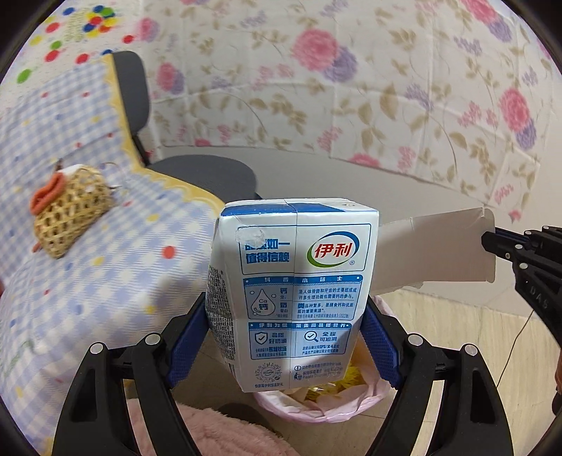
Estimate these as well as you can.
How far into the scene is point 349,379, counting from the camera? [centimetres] 33.7 cm.
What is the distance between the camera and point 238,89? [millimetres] 468 mm.
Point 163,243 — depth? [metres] 0.205 m.
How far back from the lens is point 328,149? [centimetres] 49.5 cm.
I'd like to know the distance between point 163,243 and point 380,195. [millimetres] 502 mm.
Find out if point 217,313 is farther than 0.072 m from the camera Yes.
